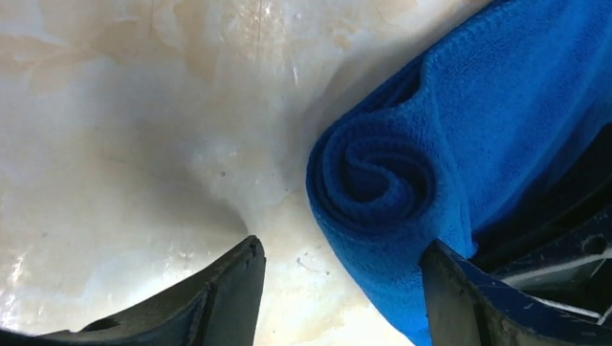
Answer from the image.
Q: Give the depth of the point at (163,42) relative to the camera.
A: 4.3 in
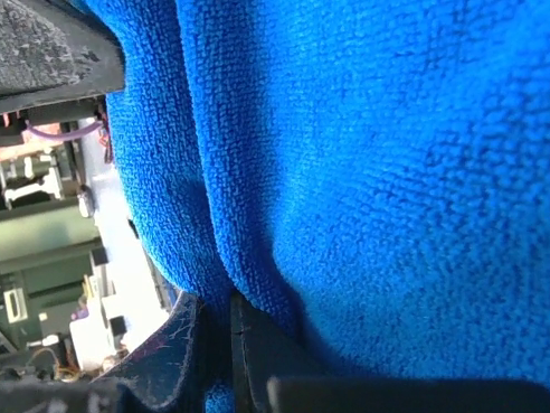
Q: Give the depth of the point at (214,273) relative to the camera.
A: 5.1 in
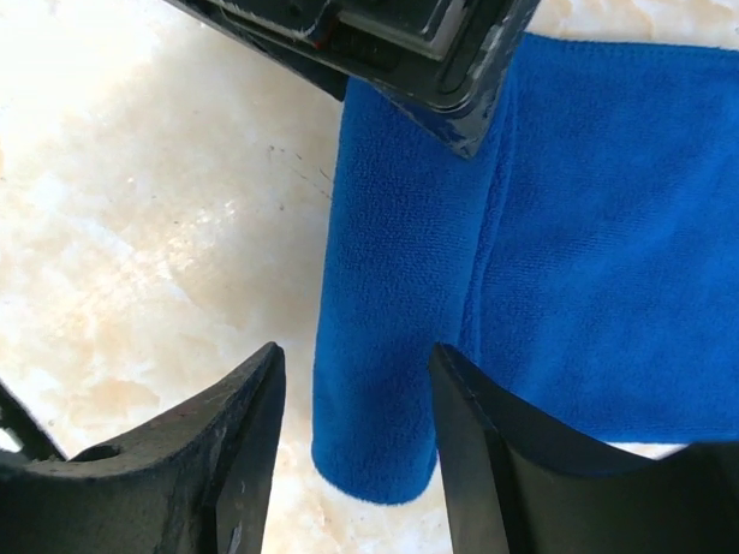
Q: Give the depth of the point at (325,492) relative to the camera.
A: 8.3 in
